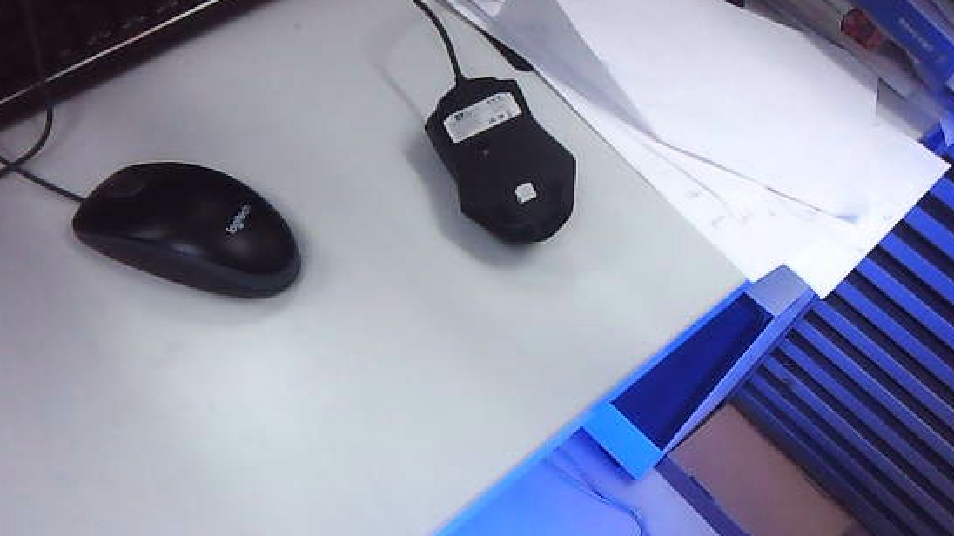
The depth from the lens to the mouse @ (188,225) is 0.39 meters.
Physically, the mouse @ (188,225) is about 0.11 meters in length.
